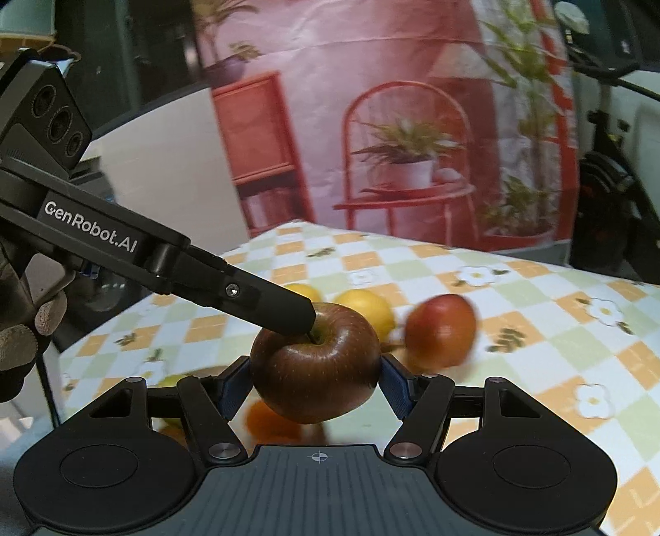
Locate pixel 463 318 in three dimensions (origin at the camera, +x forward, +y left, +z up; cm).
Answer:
(22.2, -11.5, -2.3)

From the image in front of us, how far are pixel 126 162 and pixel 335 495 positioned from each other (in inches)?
56.16

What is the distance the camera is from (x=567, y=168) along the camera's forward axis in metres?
0.781

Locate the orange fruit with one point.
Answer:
(268,417)

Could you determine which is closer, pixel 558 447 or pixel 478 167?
pixel 558 447

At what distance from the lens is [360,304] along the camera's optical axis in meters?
0.270

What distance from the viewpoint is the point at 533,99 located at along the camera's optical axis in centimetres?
68.6

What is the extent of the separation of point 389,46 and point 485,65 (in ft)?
1.030

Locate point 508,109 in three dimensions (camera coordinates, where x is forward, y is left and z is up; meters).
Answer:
(0.719, -0.618, 0.574)

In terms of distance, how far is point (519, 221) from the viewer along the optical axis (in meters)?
0.903

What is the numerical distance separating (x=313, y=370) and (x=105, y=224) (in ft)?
0.303

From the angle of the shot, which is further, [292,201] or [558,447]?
[292,201]

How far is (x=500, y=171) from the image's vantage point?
82.4cm

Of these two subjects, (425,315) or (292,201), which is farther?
(292,201)

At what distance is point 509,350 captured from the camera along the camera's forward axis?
0.237 m

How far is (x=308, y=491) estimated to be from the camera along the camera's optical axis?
0.045 metres

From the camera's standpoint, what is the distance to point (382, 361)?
134 millimetres

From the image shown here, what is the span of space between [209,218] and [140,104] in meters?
0.667
